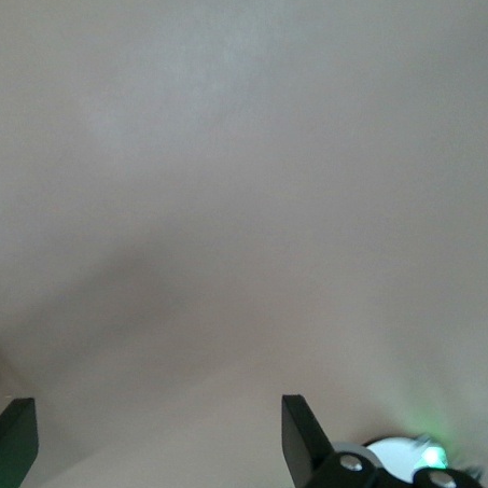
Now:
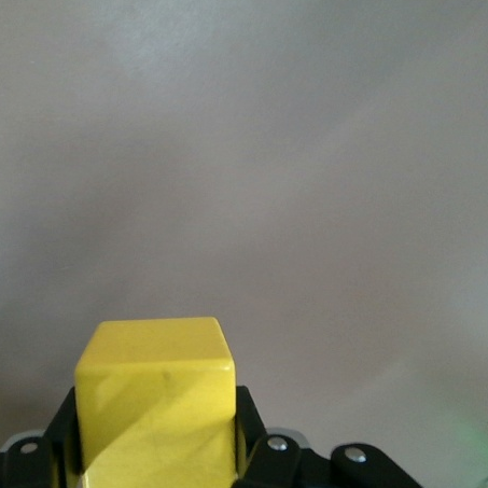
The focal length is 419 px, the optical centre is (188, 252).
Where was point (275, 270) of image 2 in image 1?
[157, 273]
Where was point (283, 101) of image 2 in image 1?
[175, 163]
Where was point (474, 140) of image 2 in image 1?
[306, 215]
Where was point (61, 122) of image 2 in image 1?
[34, 146]
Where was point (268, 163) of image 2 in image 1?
[161, 199]
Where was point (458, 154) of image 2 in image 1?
[294, 222]
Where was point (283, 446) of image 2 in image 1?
on the gripper
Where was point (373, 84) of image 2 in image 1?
[236, 164]
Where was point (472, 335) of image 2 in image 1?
[302, 360]
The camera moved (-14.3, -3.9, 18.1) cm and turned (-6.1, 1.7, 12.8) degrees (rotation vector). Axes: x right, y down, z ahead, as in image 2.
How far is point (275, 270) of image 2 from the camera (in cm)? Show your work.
In image 1: (157, 273)
Lens distortion: small
Without the rotation = (157, 273) rotated by (6.1, -1.7, -12.8) degrees = (145, 236)
Disparity in x = 145 - 275 = -130 px
Pixels from centre = 145 - 188 = -43 px
Depth = (focal length × move right - pixels from centre × move ahead) / disparity = (419 × (-14.3) - (-43) × 18.1) / (-130) = (-5991.7 - (-778.3)) / (-130) = -5213.4 / (-130) = 40.1 cm
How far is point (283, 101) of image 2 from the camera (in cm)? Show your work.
In image 1: (175, 163)
Lens distortion: small
Without the rotation = (175, 163) rotated by (6.1, -1.7, -12.8) degrees = (137, 122)
Disparity in x = 137 - 283 = -146 px
Pixels from centre = 137 - 188 = -51 px
Depth = (focal length × move right - pixels from centre × move ahead) / disparity = (419 × (-14.3) - (-51) × 18.1) / (-146) = (-5991.7 - (-923.1)) / (-146) = -5068.6 / (-146) = 34.7 cm
